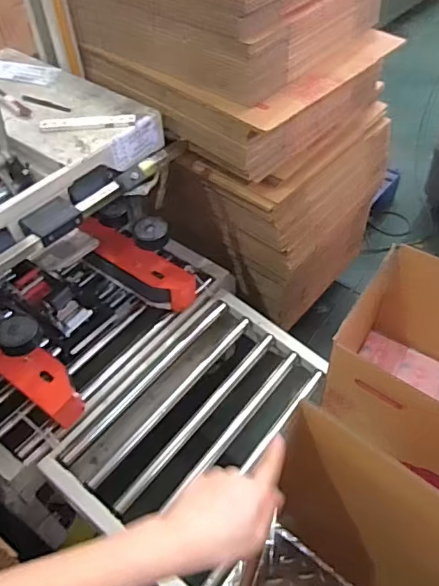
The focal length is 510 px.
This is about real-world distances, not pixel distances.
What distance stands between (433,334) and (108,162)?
0.745 meters

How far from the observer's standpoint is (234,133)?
3.414 ft

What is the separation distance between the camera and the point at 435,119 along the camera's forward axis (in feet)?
6.530

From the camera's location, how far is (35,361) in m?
1.077

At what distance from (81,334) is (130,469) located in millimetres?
366

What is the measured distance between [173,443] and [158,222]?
47.1cm

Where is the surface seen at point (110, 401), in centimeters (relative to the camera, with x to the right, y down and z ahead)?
(-23.3, 23.4, 112.4)

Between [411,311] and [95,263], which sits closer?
[411,311]

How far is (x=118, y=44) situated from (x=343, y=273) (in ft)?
3.474

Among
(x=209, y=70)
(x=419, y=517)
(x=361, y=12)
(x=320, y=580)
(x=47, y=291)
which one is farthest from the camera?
(x=47, y=291)

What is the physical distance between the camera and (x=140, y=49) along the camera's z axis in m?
1.115

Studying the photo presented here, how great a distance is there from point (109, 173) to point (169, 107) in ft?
0.698

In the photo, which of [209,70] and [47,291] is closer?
[209,70]

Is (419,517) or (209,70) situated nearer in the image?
(419,517)

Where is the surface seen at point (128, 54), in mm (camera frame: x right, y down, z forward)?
(-201, -530, 1148)

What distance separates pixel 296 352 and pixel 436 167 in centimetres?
116.8

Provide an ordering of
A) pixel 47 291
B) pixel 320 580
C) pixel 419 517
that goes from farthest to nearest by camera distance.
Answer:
pixel 47 291 → pixel 320 580 → pixel 419 517

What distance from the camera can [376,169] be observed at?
4.778 ft

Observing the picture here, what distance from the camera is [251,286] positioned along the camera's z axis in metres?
1.489

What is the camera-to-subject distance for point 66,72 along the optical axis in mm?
1233

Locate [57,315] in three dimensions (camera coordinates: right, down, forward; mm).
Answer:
(-388, 54, 1258)

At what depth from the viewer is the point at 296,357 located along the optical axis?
1214 millimetres

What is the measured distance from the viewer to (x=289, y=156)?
1161 mm
